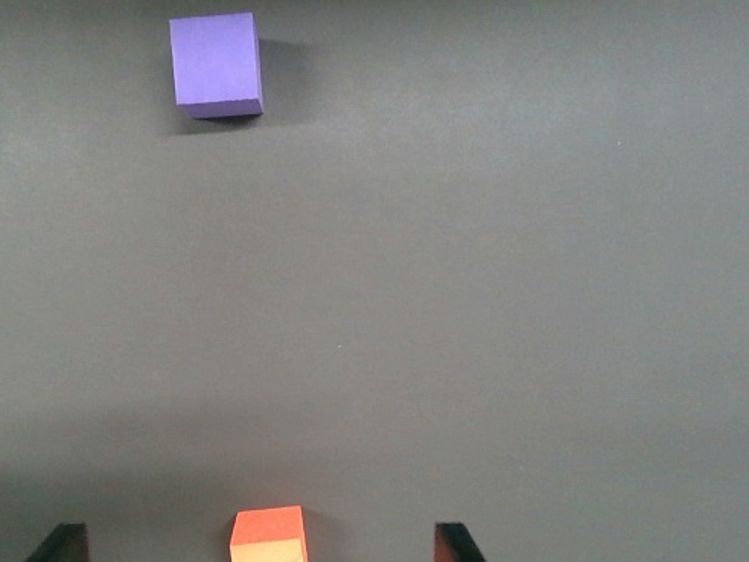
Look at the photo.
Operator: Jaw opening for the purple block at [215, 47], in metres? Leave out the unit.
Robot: 0.063
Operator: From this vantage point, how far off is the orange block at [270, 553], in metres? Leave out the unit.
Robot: 0.501
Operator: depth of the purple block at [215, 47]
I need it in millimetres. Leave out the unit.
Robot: 430
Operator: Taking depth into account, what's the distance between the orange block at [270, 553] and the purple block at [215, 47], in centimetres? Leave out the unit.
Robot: 40.5
